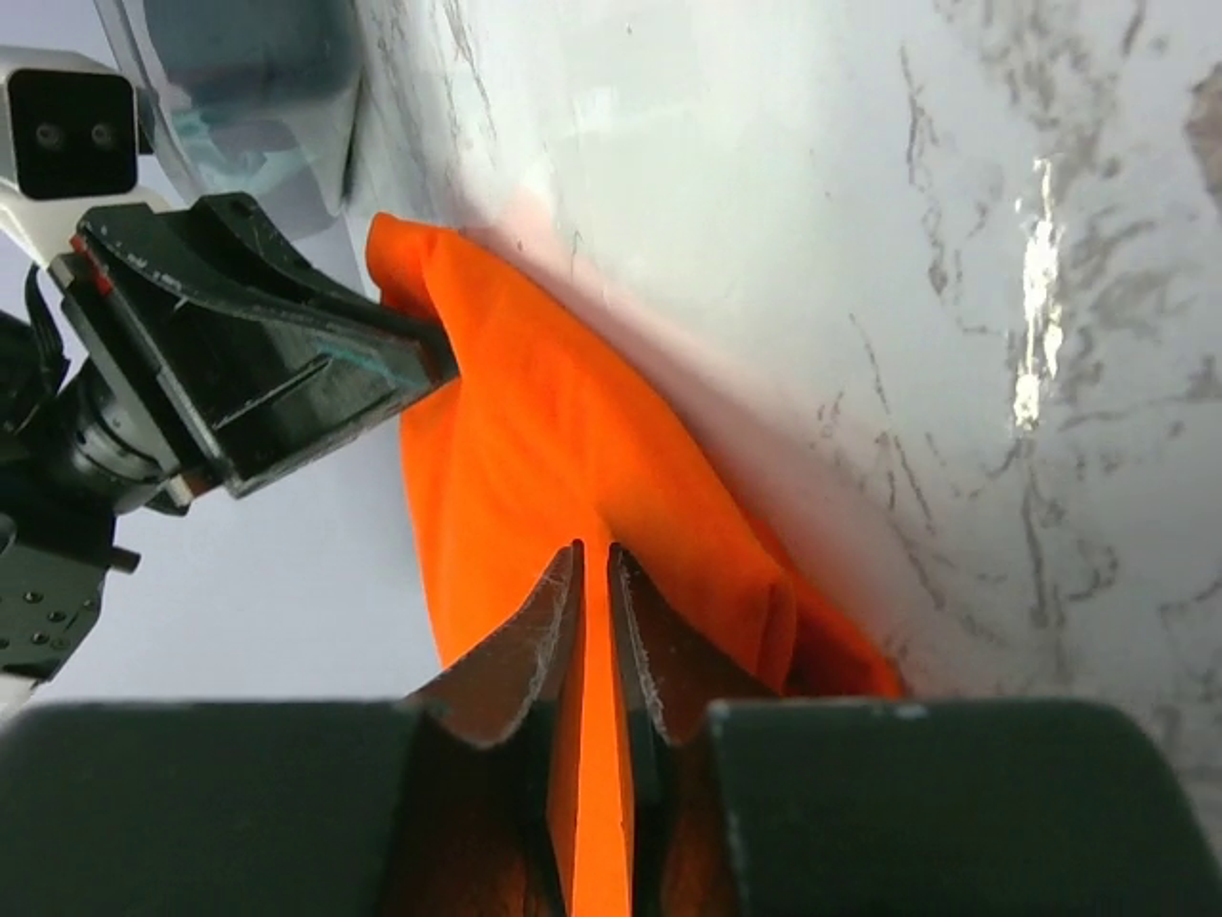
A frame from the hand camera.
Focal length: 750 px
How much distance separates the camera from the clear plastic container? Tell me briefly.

From the lens, the clear plastic container is about 30.4 cm away.

